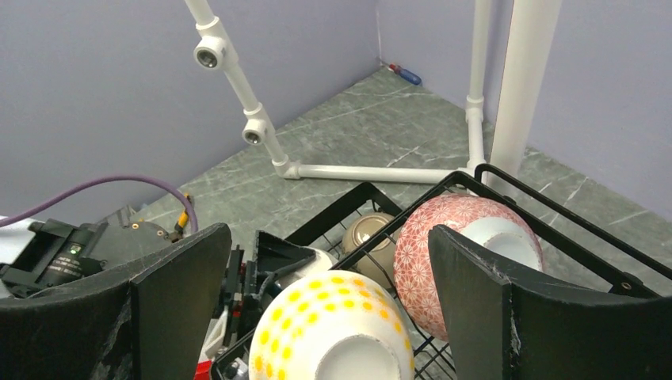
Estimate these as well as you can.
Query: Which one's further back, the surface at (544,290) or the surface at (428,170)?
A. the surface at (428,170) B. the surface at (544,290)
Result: A
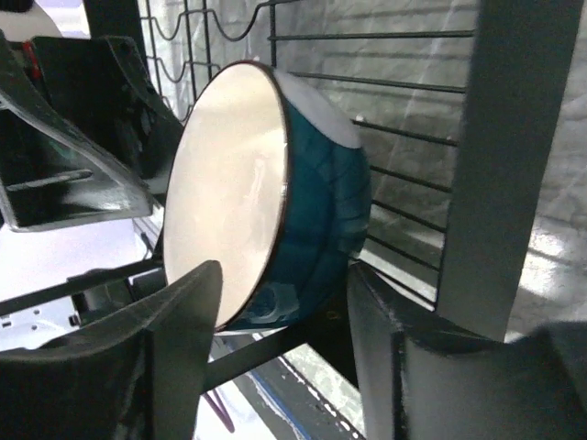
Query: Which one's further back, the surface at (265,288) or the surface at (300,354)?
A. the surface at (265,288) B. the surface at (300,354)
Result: B
